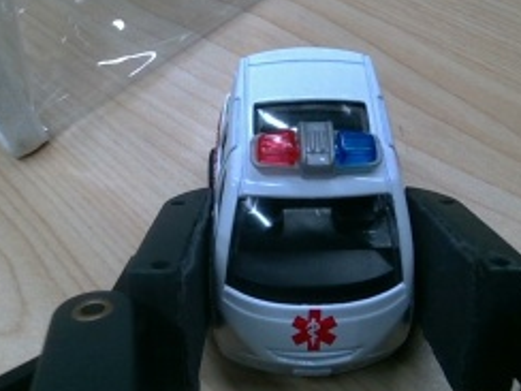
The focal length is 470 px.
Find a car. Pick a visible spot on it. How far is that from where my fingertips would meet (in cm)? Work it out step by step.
Where the fingertips would meet: pixel (305, 219), depth ≈ 11.2 cm
Car: pixel (310, 287), depth ≈ 7.6 cm
Forward = object depth − fingertip depth = 7.6 − 11.2 = -3.6 cm
Right of the fingertips ≈ -0.2 cm
Down from the fingertips ≈ 0.9 cm
Straight-line distance = √(forward² + right² + down²) = √((-3.6)² + (-0.2)² + 0.9²) = 3.7 cm
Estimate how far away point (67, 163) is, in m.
0.130
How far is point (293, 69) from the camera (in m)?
0.092
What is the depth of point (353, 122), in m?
0.086
